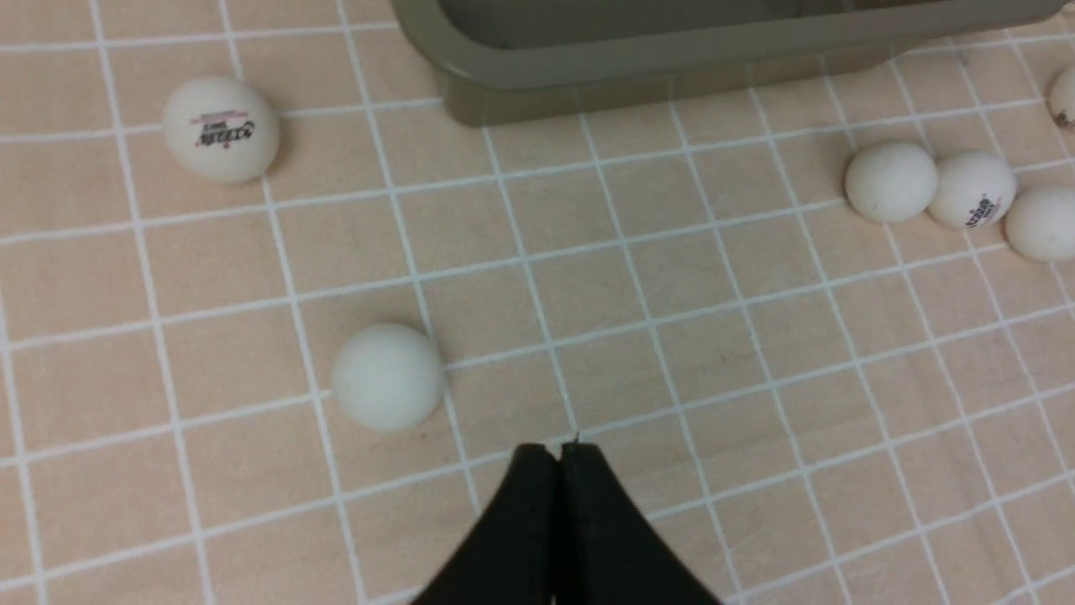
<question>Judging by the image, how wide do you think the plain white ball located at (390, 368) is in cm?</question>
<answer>3.8 cm</answer>
